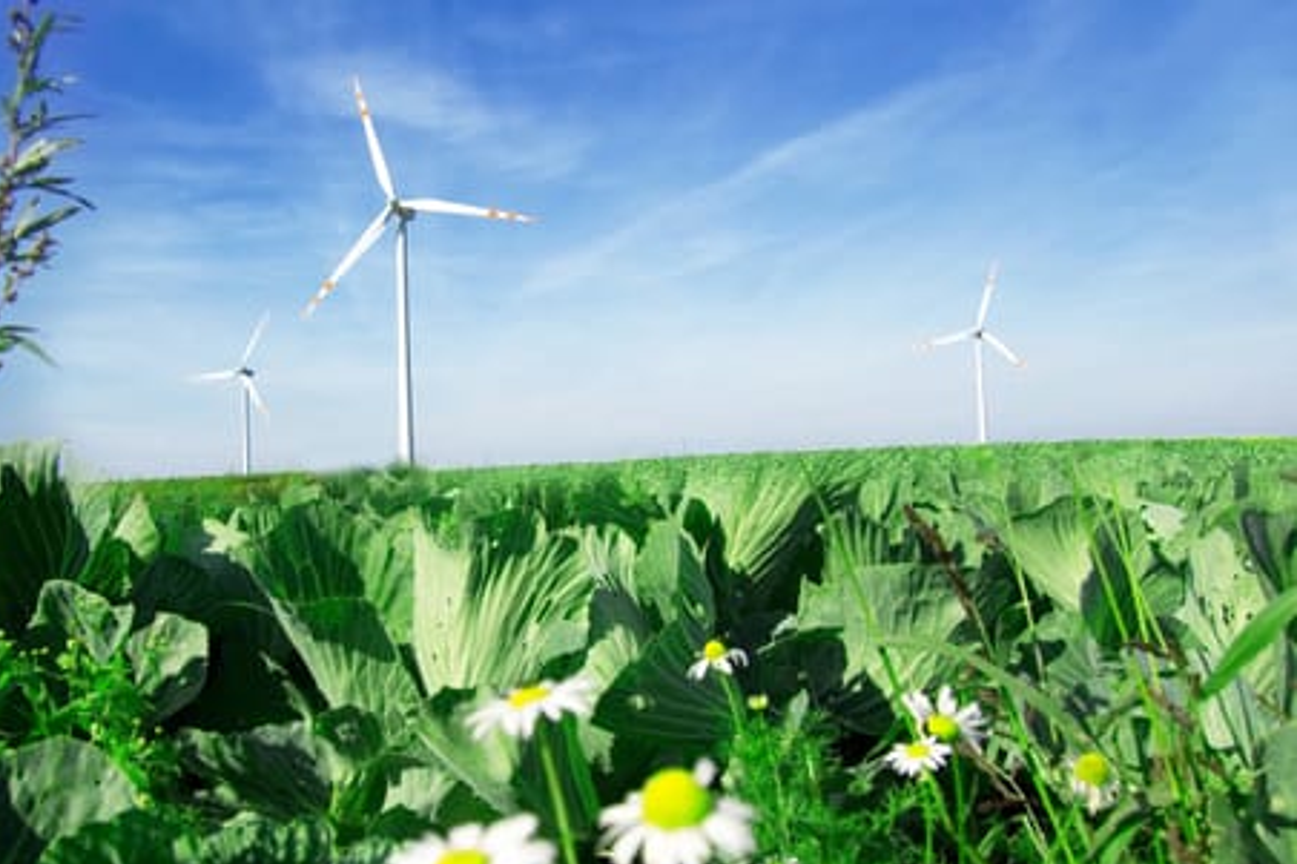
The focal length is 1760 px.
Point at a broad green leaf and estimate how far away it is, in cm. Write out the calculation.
Pixel: (27, 535)
Edge pixels: (1, 627), (53, 449)
Size in the image = sqrt((53 - 1)^2 + (627 - 449)^2) = 185 px
Real size ≈ 27.3 cm
Depth = focal length * real size / size in the image = 1760 * 27.3 / 185 = 259.7 cm
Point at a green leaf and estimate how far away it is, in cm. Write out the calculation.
Pixel: (497, 607)
Edge pixels: (411, 638), (589, 575)
Size in the image = sqrt((589 - 411)^2 + (638 - 575)^2) = 189 px
Real size ≈ 24.7 cm
Depth = focal length * real size / size in the image = 1760 * 24.7 / 189 = 230.0 cm
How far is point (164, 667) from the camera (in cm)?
236.6
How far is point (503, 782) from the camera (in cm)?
198.6
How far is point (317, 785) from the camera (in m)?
2.162
